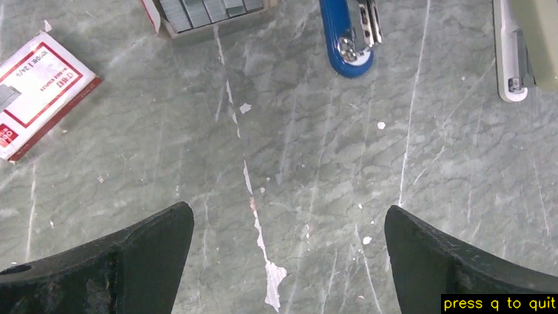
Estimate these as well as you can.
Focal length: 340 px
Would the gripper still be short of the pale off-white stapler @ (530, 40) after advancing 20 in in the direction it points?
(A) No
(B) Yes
(A)
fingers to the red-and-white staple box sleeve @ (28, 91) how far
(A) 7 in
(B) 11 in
(A)
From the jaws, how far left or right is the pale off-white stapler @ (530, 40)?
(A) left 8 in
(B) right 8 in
(B)
